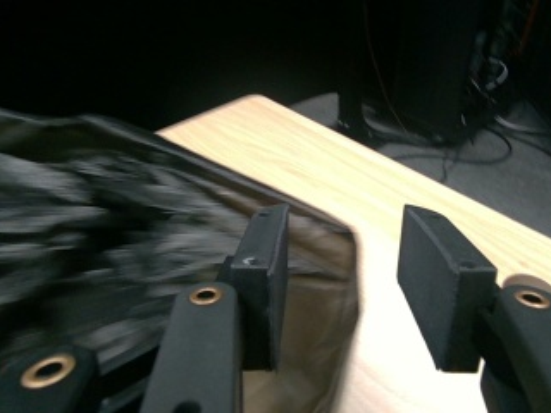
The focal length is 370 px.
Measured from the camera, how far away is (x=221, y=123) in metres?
0.62

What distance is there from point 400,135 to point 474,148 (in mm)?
331

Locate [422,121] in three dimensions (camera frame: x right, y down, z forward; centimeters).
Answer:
(64.2, -37.1, 157.5)

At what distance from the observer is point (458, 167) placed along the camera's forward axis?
150.6cm

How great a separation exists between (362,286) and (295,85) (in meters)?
1.27

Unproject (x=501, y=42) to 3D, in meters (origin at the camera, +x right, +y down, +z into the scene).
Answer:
(0.979, -0.712, 1.529)

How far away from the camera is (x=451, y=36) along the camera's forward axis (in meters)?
1.31

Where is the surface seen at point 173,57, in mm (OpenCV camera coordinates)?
(-305, -450, 1156)

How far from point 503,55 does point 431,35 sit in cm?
49.1

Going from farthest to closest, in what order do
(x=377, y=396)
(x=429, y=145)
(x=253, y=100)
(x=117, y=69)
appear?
(x=429, y=145), (x=117, y=69), (x=253, y=100), (x=377, y=396)

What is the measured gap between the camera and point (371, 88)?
1614 mm

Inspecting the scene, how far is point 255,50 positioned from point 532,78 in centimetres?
131.6

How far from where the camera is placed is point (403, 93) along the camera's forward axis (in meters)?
1.55

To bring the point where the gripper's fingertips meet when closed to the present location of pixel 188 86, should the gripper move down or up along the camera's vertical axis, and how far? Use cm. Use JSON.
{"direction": "up", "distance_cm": 39.2}

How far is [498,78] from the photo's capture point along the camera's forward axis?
1.59m

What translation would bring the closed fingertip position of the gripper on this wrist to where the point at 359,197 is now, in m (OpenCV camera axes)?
(0.084, -0.020, 0.340)

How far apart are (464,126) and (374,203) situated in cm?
140.2

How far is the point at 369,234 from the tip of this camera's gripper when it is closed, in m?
0.30

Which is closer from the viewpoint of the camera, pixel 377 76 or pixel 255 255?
pixel 255 255

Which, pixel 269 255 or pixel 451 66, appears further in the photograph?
pixel 451 66

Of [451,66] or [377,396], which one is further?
[451,66]

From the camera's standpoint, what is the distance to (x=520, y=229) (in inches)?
15.02

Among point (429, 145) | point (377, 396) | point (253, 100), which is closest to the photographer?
point (377, 396)

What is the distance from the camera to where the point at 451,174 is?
1.48 m

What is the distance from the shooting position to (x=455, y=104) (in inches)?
57.23

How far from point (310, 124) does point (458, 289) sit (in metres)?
0.55

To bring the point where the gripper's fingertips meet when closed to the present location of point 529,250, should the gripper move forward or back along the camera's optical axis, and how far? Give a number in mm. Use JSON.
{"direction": "forward", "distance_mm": 249}
